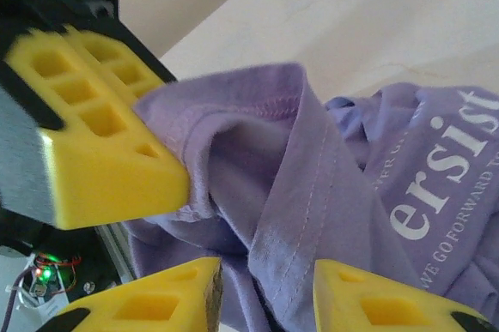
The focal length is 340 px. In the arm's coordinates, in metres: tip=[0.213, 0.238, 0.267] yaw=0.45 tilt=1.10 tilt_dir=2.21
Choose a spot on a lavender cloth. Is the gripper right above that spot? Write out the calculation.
Lavender cloth: pixel (407, 184)
Going straight down, the gripper lands at: (297, 294)
Gap right in the picture ≈ 0.055 m
Gap up in the picture ≈ 0.117 m
Picture right, in the arm's axes = (cos(yaw), sin(yaw)) = (cos(0.45), sin(0.45)) = (0.900, 0.435)
Picture up, in the arm's axes = (-sin(yaw), cos(yaw)) = (-0.435, 0.900)
Move = gap right × picture right + gap up × picture up = 0.055 × (0.900, 0.435) + 0.117 × (-0.435, 0.900) = (-0.001, 0.129) m
Goal = tip + move = (0.213, 0.238) + (-0.001, 0.129) = (0.212, 0.367) m
Length of the move = √((-0.001)² + 0.129²) = 0.129 m
Lined up (within 0.02 m)? 0.129 ≥ 0.02, so no
